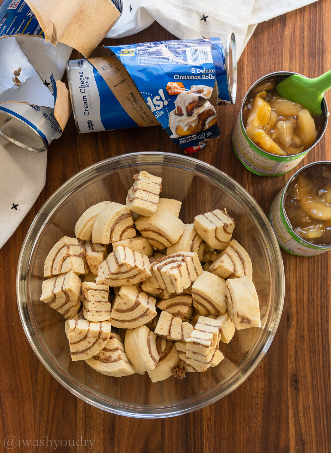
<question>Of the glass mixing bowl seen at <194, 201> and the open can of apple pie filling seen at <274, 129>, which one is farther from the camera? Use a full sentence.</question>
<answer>In terms of distance to the camera, between the open can of apple pie filling seen at <274, 129> and the glass mixing bowl seen at <194, 201> the larger belongs to the glass mixing bowl.</answer>
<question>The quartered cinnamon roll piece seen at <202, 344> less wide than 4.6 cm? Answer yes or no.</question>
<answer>yes</answer>
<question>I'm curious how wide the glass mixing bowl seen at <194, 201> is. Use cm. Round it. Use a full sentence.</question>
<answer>From the image, the width of the glass mixing bowl seen at <194, 201> is estimated at 27 cm.</answer>
